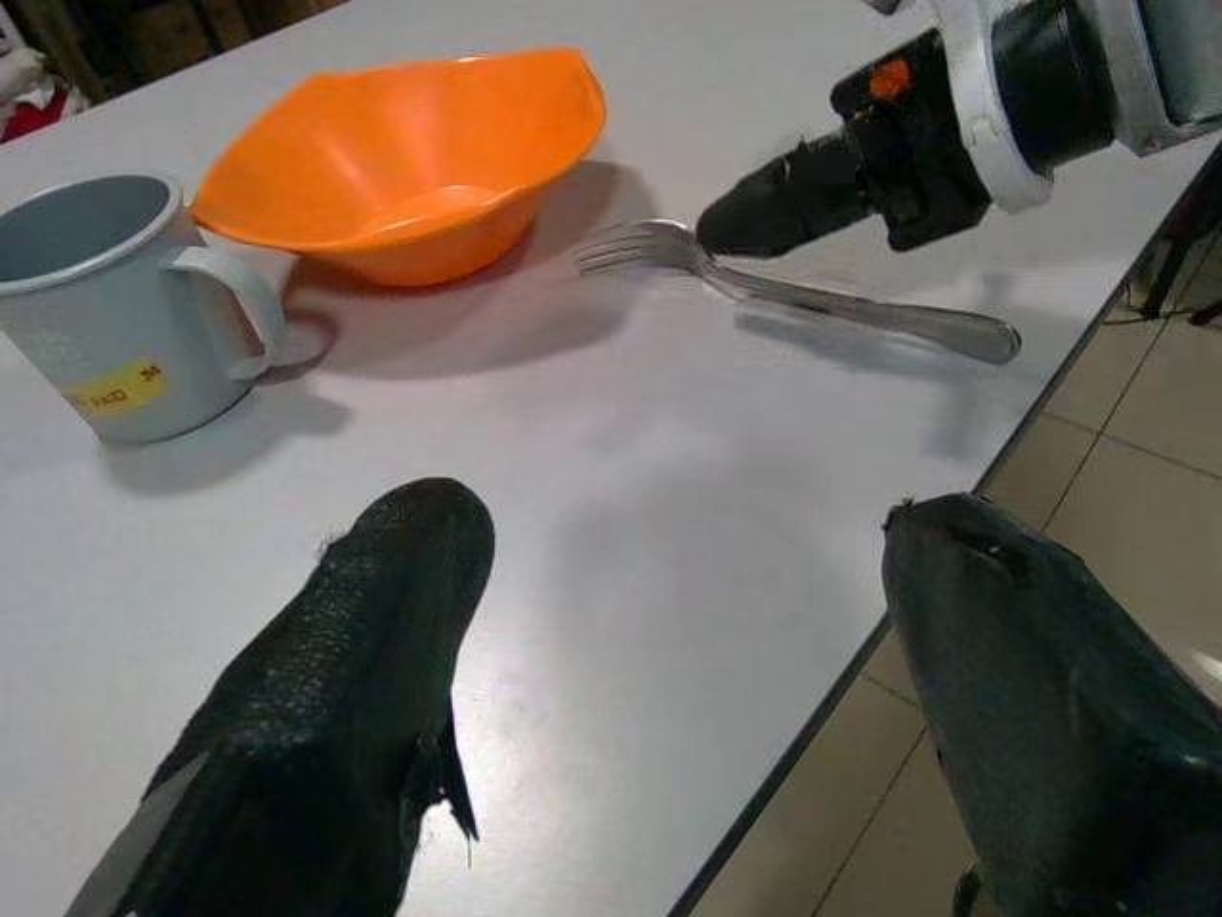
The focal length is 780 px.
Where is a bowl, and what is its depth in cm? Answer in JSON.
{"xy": [413, 151], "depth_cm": 40.0}
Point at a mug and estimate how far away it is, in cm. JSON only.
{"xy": [117, 306], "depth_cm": 25.8}
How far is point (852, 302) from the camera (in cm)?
30.5
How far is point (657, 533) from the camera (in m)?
0.250
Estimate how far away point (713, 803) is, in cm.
19.3
